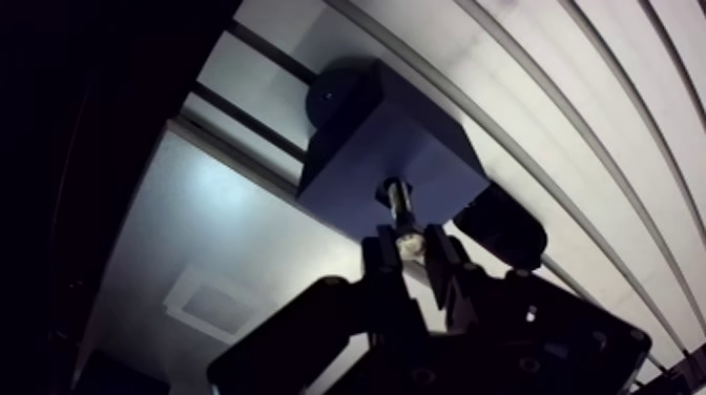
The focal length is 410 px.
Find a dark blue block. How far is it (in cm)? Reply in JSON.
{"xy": [388, 136], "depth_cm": 19.1}
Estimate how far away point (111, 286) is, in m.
0.359
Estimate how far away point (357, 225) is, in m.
0.223
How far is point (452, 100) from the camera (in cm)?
25.5
